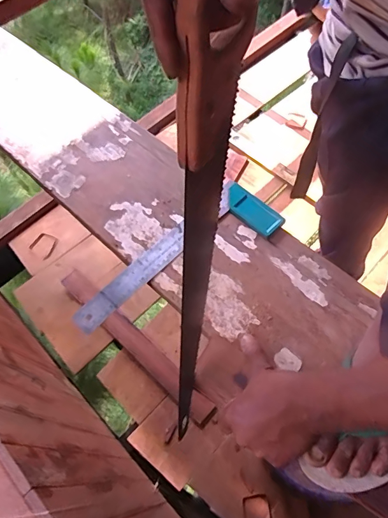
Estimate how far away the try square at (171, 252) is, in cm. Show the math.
Opposite edges: (85, 332), (248, 191)
True size ≈ 29.5 cm
Size in pixels = √((248 − 85)² + (332 − 191)²) = 216 px
Focal length ≈ 400 px
Depth = focal length × true size ÷ size in pixels = 400 × 29.5 ÷ 216 = 54.6 cm
